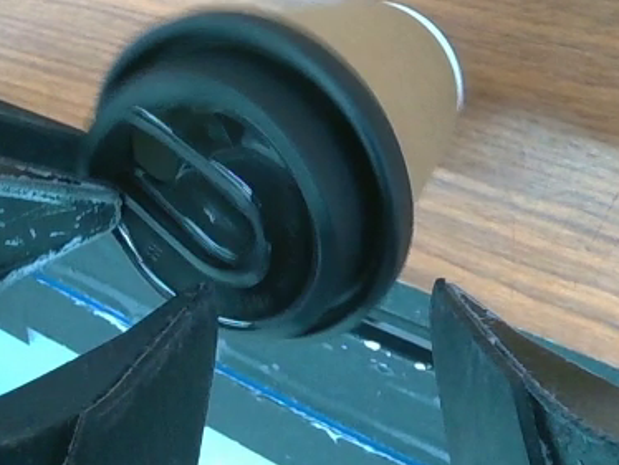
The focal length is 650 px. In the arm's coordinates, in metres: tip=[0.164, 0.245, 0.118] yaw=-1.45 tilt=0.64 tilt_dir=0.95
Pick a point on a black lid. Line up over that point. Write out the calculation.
Black lid: pixel (250, 151)
Going straight down, the gripper lands at: (321, 290)
Offset right in the picture ≈ -0.015 m
Offset up in the picture ≈ 0.032 m
Picture right, in the arm's axes = (cos(yaw), sin(yaw)) = (cos(-1.45), sin(-1.45)) = (0.121, -0.993)
Picture up, in the arm's axes = (-sin(yaw), cos(yaw)) = (0.993, 0.121)
Move = offset right * picture right + offset up * picture up = -0.015 * (0.121, -0.993) + 0.032 * (0.993, 0.121) = (0.030, 0.019) m
New position = tip + move = (0.164, 0.245) + (0.030, 0.019) = (0.194, 0.264) m
Distance to move = sqrt(0.030^2 + 0.019^2) = 0.036 m
Lined up before moving (within 0.02 m)? 0.036 >= 0.02, so no
